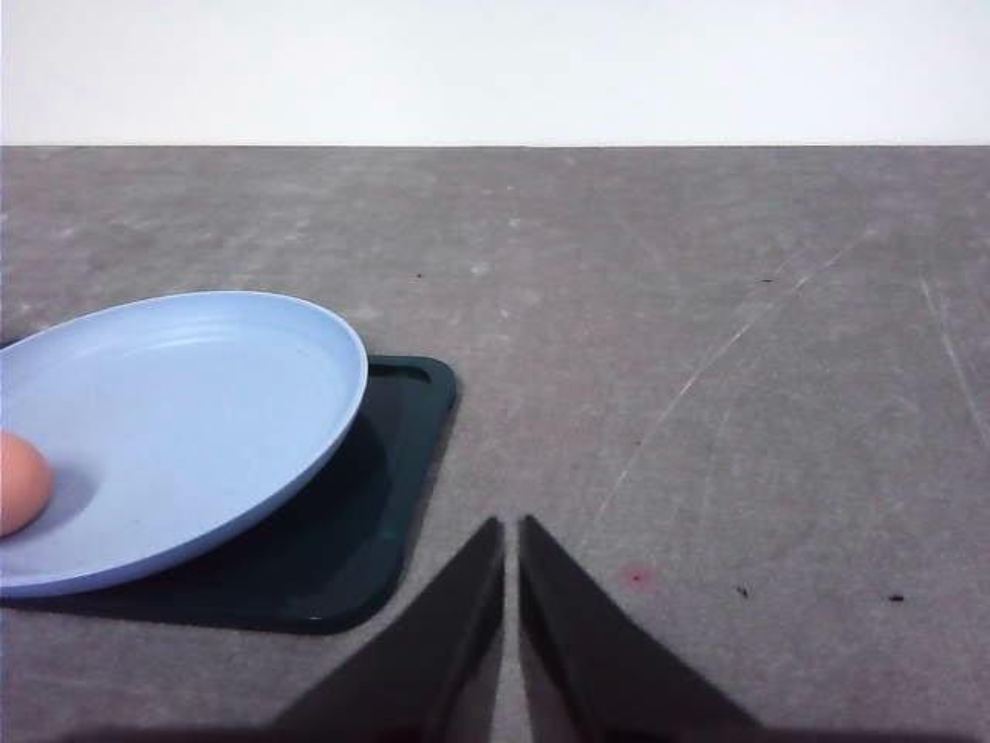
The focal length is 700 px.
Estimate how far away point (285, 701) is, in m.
0.220
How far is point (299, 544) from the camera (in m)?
0.266
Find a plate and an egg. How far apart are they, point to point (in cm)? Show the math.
Plate: pixel (180, 414), depth ~ 32.9 cm
Egg: pixel (25, 475), depth ~ 26.2 cm
Gap across the image ~ 3.3 cm
Depth gap = 32.9 - 26.2 = 6.7 cm
Straight-line distance = sqrt(gap across the image**2 + depth gap**2) = sqrt(3.3**2 + 6.7**2) = 7.5 cm
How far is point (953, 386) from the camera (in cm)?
34.7
